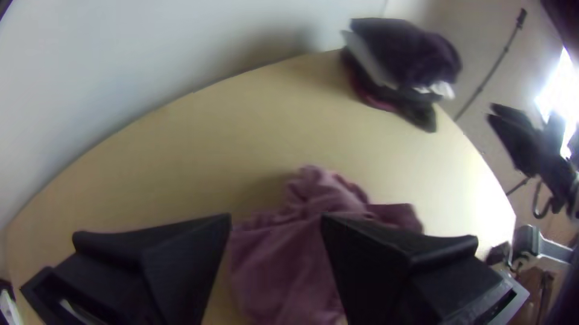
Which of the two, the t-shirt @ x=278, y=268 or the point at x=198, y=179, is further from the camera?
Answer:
point at x=198, y=179
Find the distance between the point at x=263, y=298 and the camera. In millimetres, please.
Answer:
180
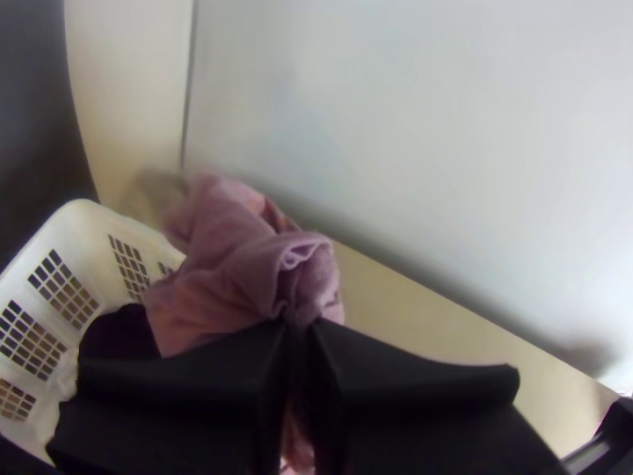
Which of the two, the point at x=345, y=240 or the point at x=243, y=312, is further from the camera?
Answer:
point at x=345, y=240
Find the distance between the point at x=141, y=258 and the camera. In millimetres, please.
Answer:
451
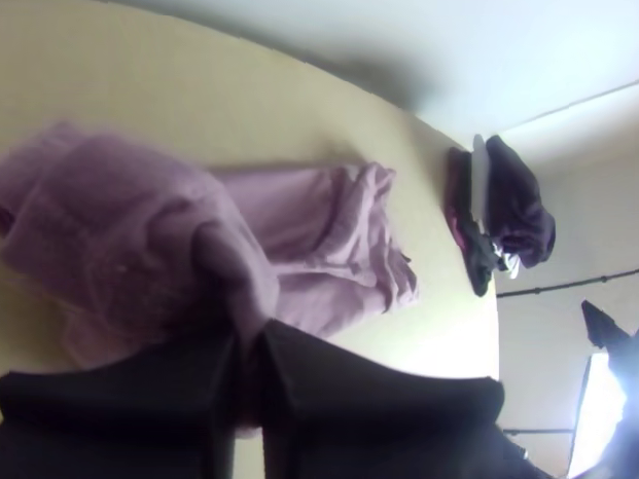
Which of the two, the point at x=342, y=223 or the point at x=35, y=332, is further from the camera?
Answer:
point at x=342, y=223
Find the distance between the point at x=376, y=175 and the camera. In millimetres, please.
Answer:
438
